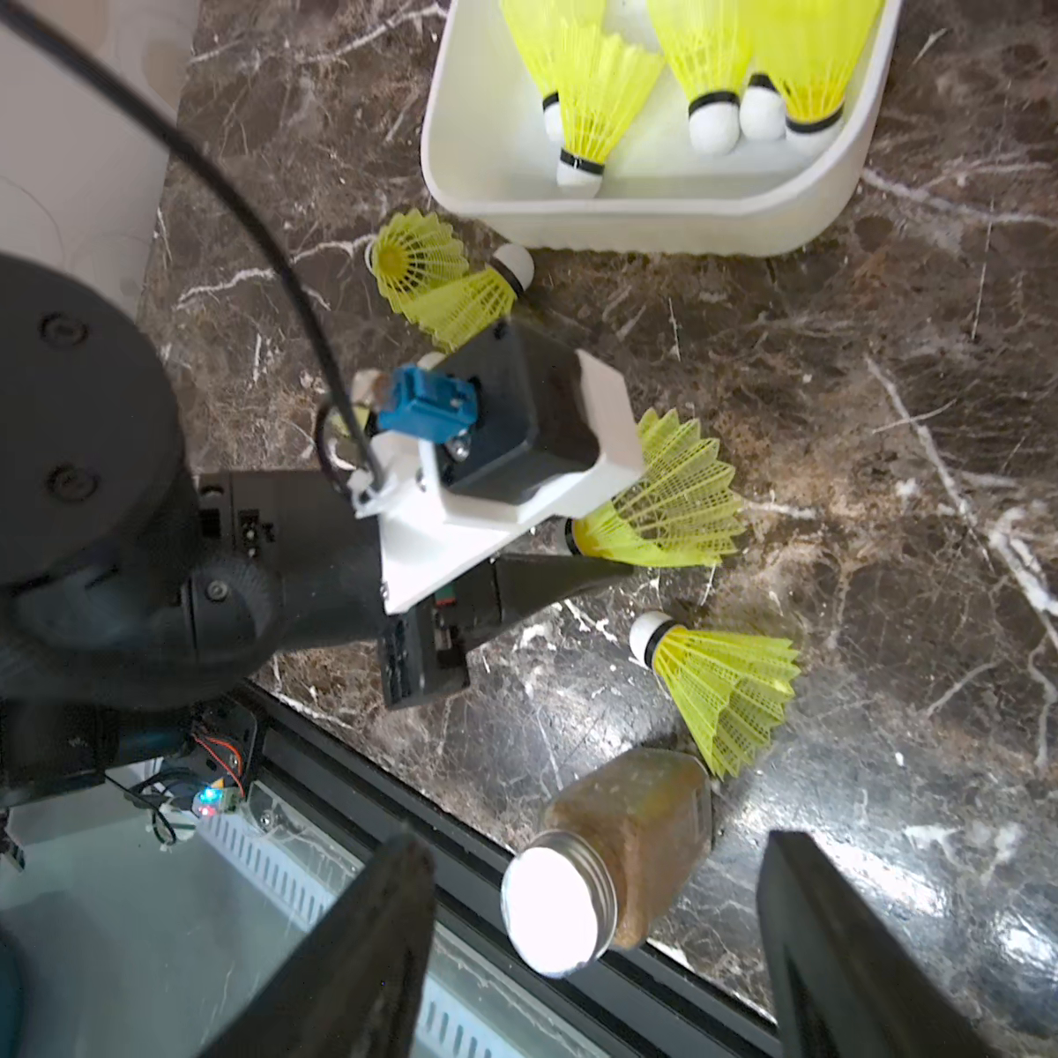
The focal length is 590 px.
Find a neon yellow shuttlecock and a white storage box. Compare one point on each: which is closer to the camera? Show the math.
Neon yellow shuttlecock: at (696, 63), depth ≈ 29.8 cm
White storage box: at (755, 204), depth ≈ 24.5 cm
Depths: 24.5 < 29.8
Answer: white storage box
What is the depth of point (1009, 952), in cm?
24.1
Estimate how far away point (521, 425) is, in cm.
12.4
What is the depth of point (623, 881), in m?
0.226
